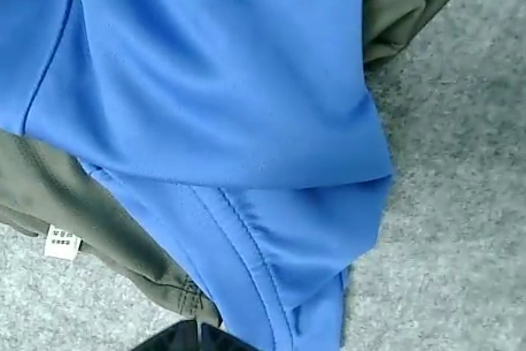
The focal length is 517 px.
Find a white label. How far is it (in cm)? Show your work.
Position in the image: (64, 244)
Endpoints: (46, 239), (78, 250)
Span in the image = √((78 − 46)² + (250 − 239)²) = 34 px
True span ≈ 1.5 cm
Depth = focal length × true span / span in the image = 517 × 1.5 / 34 = 22.8 cm
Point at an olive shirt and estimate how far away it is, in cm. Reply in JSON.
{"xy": [3, 189], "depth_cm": 21.7}
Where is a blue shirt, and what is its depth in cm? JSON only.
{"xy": [209, 97], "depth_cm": 15.1}
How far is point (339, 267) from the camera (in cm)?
20.8
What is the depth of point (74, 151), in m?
0.167
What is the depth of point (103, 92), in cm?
16.3
